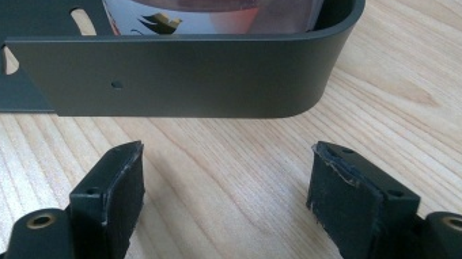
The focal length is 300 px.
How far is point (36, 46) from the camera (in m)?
0.097
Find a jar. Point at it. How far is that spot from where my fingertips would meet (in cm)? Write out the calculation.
Where the fingertips would meet: pixel (221, 167), depth ~ 11.2 cm
Jar: pixel (147, 11), depth ~ 9.3 cm
Forward = object depth - fingertip depth = 9.3 - 11.2 = -1.9 cm
Right of the fingertips ~ -2.5 cm
Down from the fingertips ~ -5.1 cm
Distance = sqrt(forward**2 + right**2 + down**2) = sqrt((-1.9)**2 + (-2.5)**2 + (-5.1)**2) = 6.0 cm
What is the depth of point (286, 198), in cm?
10.8
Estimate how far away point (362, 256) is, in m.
0.067
